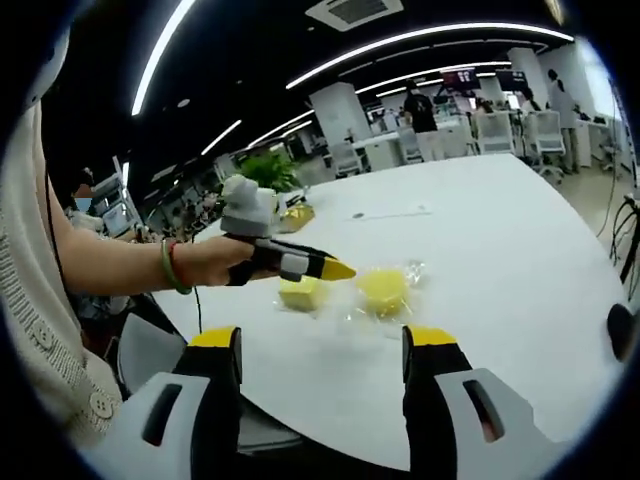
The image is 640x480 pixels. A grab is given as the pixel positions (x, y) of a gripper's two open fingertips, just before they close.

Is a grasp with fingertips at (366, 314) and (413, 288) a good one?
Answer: Yes

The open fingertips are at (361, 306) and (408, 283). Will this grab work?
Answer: Yes

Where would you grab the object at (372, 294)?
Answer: [[360, 303], [410, 287]]

